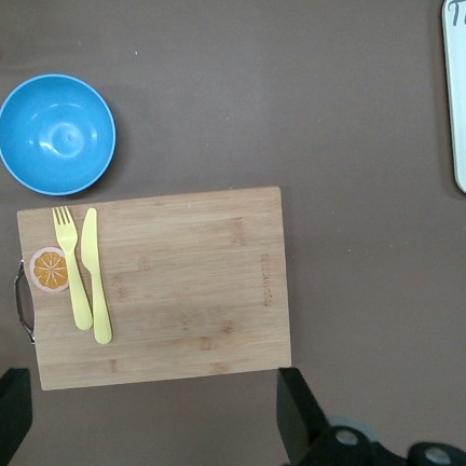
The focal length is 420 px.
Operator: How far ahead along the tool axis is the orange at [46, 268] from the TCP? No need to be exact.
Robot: 36 cm
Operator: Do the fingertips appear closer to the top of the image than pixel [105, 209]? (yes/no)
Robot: No
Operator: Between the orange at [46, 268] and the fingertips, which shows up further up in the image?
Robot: The orange at [46, 268]
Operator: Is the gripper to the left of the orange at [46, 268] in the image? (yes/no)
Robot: No
